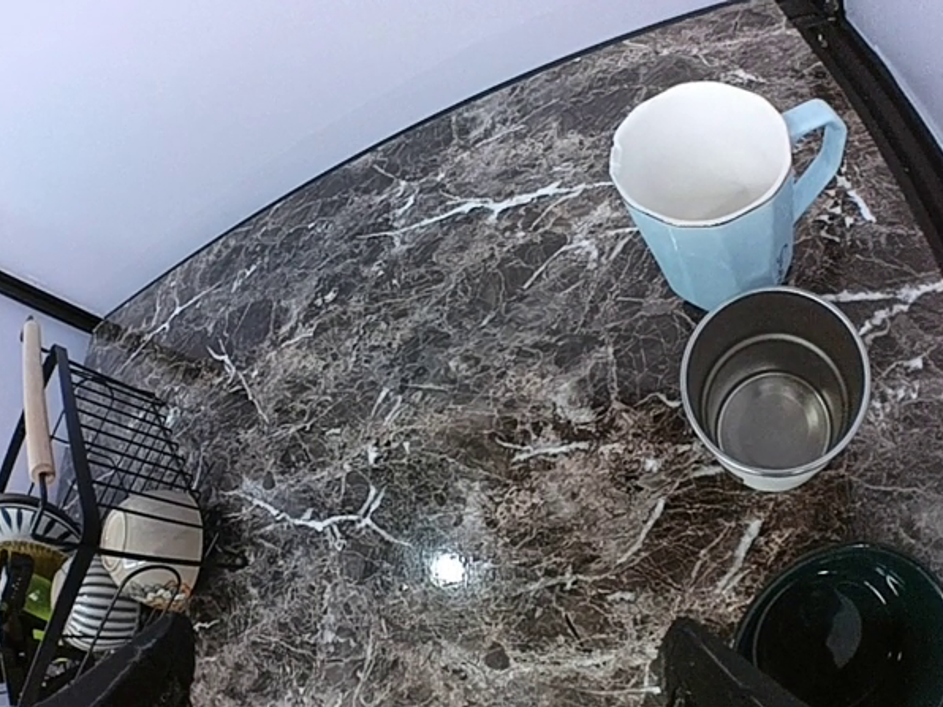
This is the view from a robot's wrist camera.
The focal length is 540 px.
<question>If a printed copy of the photo were rotated by 180 degrees twice, where would the glossy mug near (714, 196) be, left or right?</question>
<answer>Right.</answer>
<question>If the gripper pulled the glossy mug sideways toward itself, which way would the glossy mug slide, right or left, from the camera's view?</question>
<answer>Left.</answer>
<question>If you ran np.flipud on the photo, which side would the bowl near (159, 522) appear on, right or left?</question>
<answer>Left.</answer>
